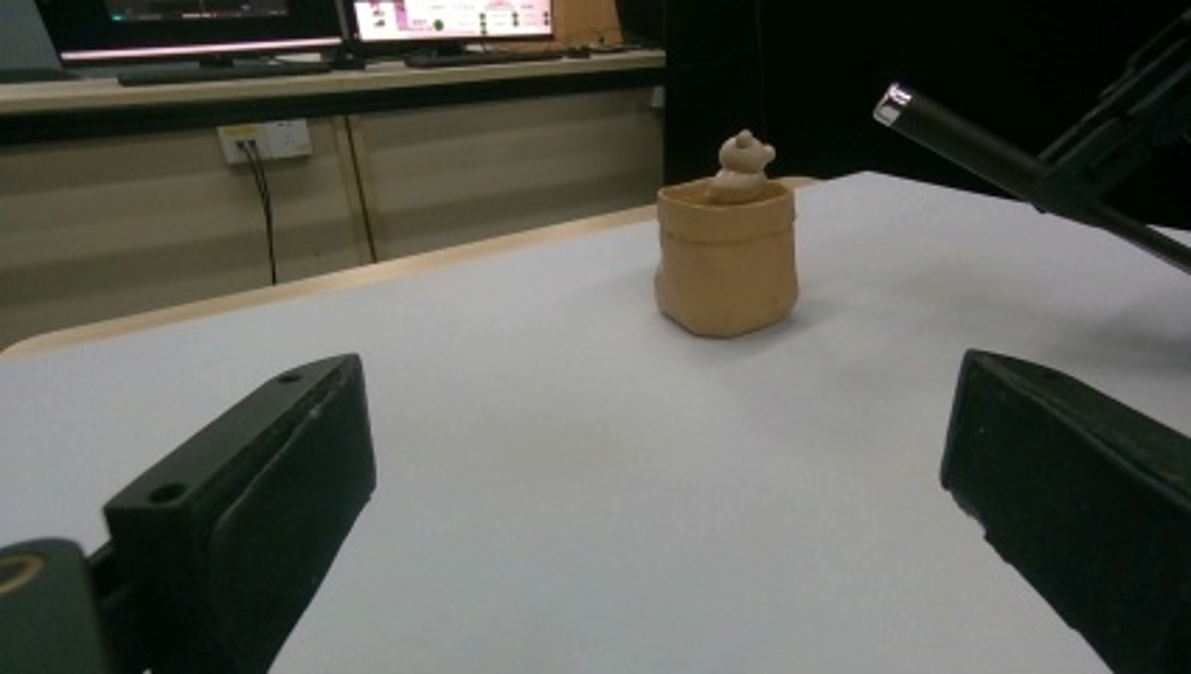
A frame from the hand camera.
Q: Width of the cup at x=728, y=254 please. Use millimetres. Leave out the unit.
A: 77
